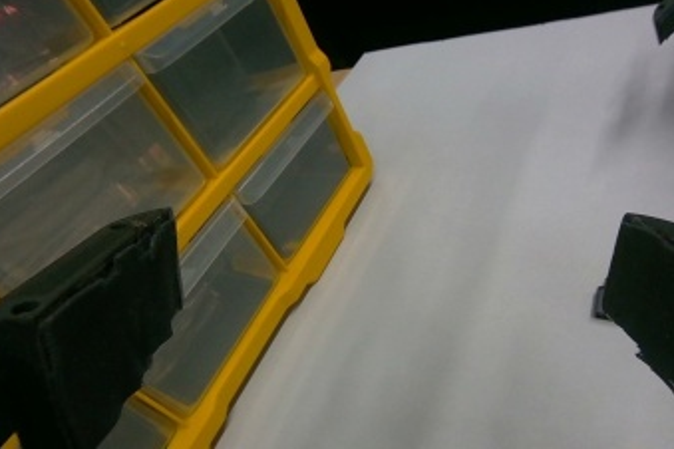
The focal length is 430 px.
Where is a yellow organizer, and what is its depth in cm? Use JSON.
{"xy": [185, 118], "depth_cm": 25.1}
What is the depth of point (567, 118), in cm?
36.8
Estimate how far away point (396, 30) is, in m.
0.629
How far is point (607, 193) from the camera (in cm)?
29.9
